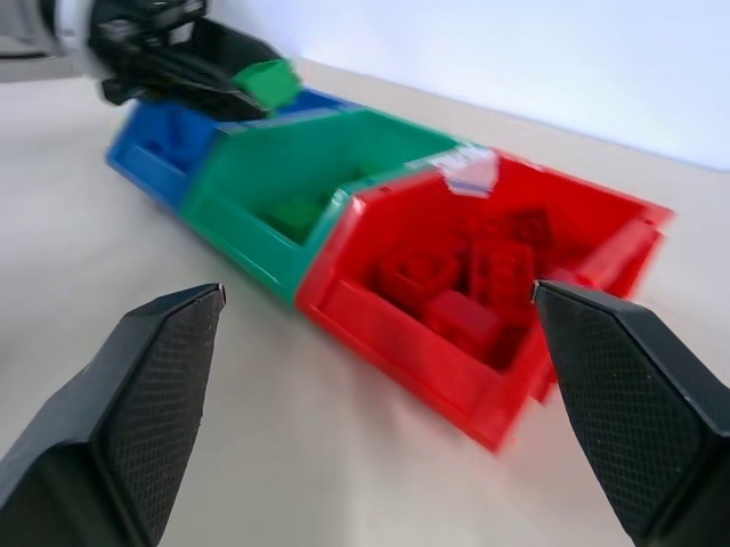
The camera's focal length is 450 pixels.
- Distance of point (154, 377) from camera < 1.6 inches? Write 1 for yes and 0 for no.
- 0
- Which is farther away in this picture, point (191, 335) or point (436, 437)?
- Point (436, 437).
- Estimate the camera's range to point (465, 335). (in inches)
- Around 8 inches.
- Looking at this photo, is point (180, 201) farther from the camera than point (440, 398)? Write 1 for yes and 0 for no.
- 1
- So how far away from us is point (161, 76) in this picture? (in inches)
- Around 9 inches.
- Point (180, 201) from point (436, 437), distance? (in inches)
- Around 8 inches.
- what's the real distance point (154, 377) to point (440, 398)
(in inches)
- Around 5 inches.
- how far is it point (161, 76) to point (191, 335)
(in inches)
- Around 8 inches.
